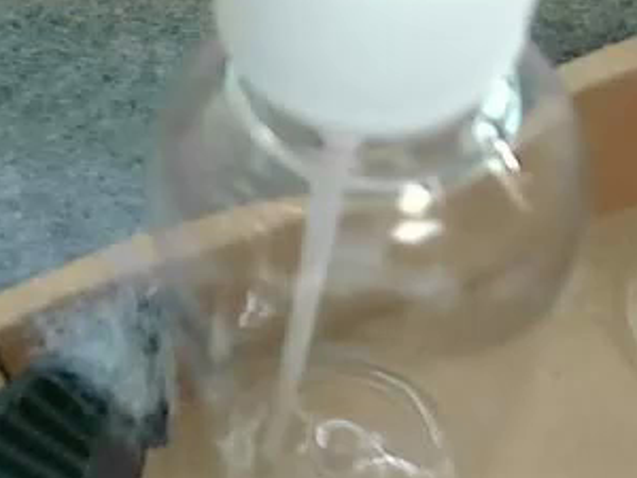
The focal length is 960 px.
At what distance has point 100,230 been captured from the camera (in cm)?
18.5

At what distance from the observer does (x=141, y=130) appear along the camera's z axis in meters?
0.198

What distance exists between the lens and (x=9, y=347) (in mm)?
128

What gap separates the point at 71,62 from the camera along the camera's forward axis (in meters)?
0.208

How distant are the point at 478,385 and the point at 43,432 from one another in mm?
84

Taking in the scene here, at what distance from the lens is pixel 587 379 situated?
16.7cm

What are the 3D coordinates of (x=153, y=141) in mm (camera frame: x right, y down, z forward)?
(-34, -20, 196)

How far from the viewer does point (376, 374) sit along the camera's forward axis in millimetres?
167

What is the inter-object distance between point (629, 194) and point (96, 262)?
0.100 metres

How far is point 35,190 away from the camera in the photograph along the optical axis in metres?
0.190

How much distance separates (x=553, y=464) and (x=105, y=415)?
0.081 m

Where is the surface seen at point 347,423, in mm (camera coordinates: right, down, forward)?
(4, 30, 162)

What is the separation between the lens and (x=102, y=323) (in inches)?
4.49

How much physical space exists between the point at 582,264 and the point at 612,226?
0.010 m

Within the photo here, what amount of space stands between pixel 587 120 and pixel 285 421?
6.8 centimetres

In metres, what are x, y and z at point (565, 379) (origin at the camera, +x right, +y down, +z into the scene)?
(0.040, 0.023, 0.167)

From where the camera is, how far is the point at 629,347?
17.0 cm
